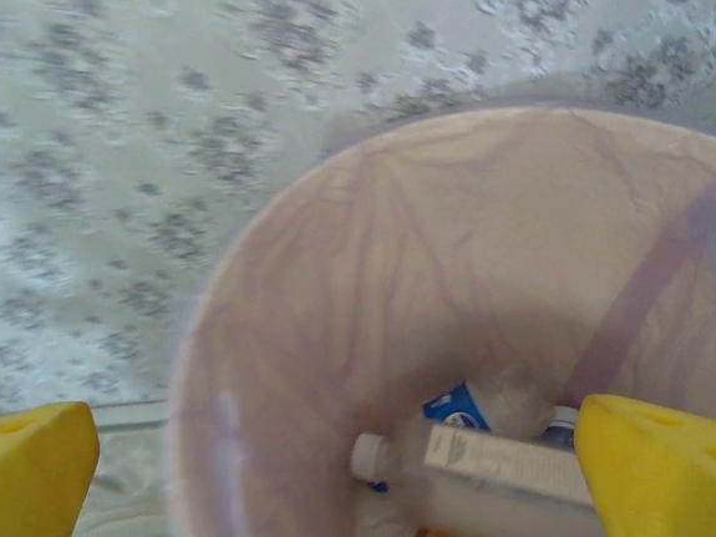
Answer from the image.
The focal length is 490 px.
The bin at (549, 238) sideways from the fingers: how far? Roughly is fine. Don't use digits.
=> right: one hundred thirty-three millimetres
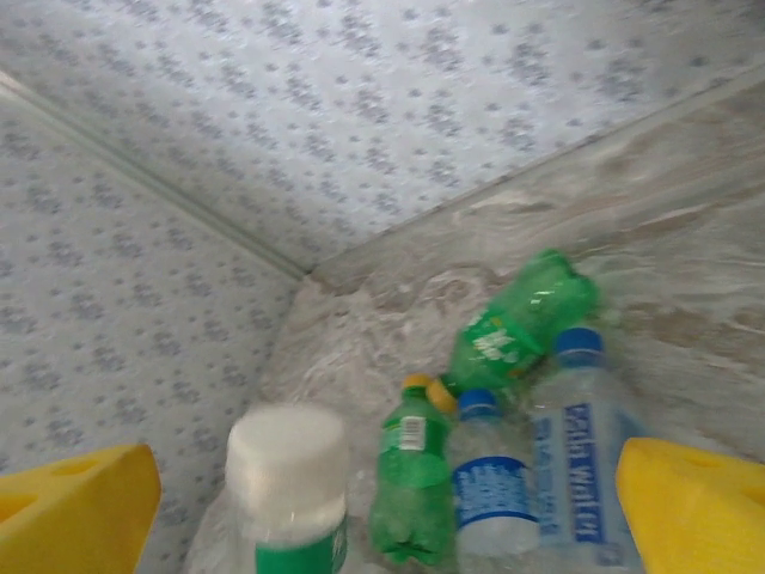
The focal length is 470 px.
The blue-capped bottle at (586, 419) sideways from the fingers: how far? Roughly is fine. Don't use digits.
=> right: one hundred seventeen millimetres
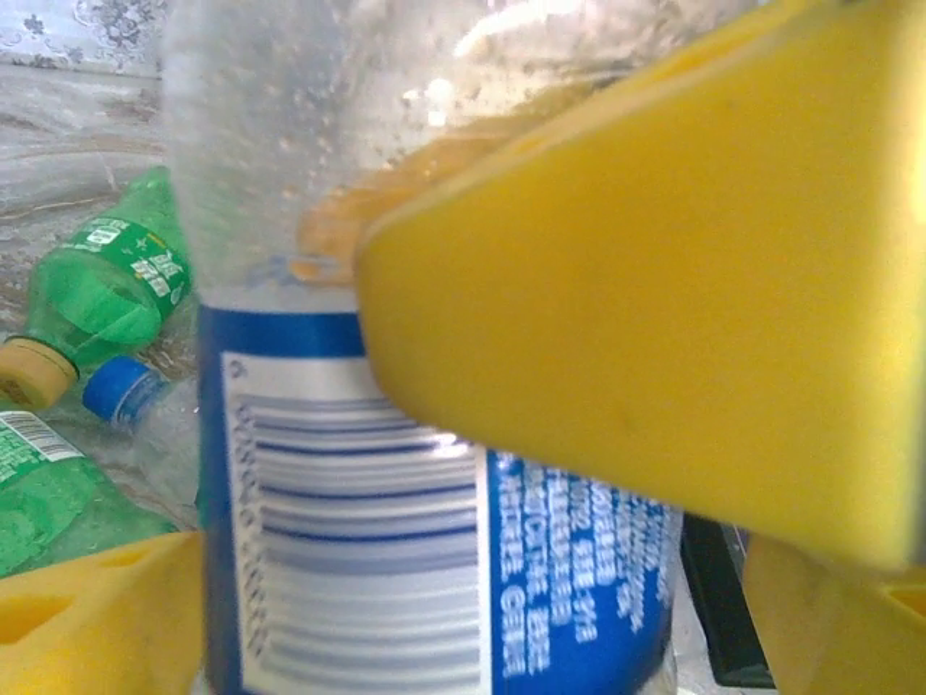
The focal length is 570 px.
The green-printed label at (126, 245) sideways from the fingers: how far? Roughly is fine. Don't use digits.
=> left: one hundred seventy-three millimetres
